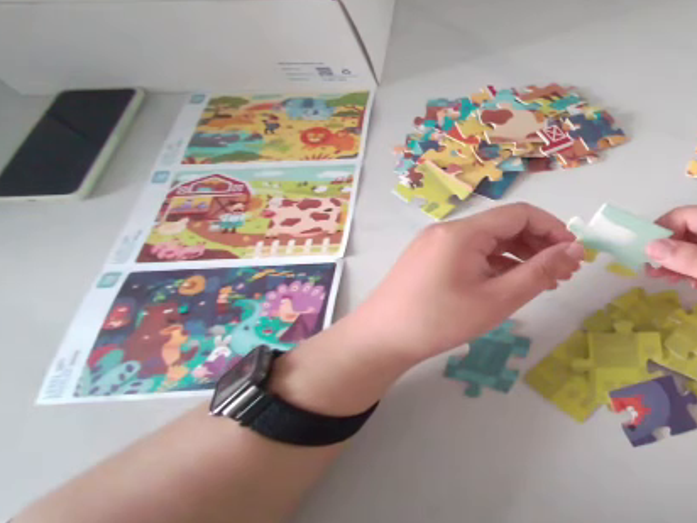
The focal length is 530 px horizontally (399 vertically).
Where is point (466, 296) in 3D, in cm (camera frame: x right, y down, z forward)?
(5.9, 2.5, 27.9)

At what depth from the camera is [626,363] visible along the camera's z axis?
0.330 metres

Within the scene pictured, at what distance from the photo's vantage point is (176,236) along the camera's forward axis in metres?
0.513

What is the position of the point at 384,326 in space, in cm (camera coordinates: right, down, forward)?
(1.9, 4.3, 28.9)

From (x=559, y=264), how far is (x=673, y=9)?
50.9 cm

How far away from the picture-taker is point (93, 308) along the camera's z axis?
49.8cm

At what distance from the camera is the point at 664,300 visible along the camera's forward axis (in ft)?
1.125

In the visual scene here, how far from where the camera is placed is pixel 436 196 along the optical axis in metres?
0.442

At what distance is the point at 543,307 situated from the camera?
1.233 feet

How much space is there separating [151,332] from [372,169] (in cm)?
22.6

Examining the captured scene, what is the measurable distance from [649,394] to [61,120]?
65.7 cm

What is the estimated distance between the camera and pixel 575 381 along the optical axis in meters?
0.342

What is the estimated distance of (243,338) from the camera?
1.443 feet

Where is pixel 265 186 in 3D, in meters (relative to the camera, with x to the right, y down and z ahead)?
(-0.066, -0.087, 0.514)

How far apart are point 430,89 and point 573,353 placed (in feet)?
1.178

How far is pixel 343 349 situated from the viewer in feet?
0.971

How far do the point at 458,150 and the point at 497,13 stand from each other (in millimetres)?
294
